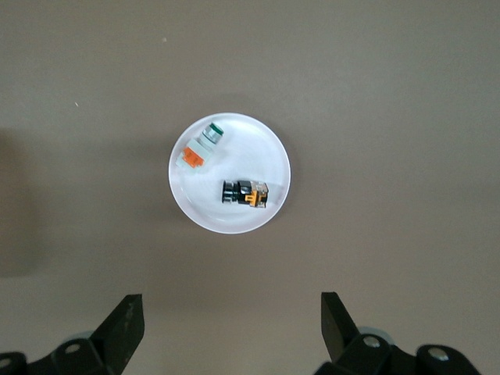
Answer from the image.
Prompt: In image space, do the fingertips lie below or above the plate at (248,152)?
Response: The fingertips appear below the plate at (248,152) in the image.

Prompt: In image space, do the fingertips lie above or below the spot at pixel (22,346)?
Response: The fingertips appear above the spot at pixel (22,346) in the frame.

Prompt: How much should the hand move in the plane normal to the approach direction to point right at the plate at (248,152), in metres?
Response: Go 0.009 m right and 0.079 m up.

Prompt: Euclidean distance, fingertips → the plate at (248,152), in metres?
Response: It measures 0.320 m.

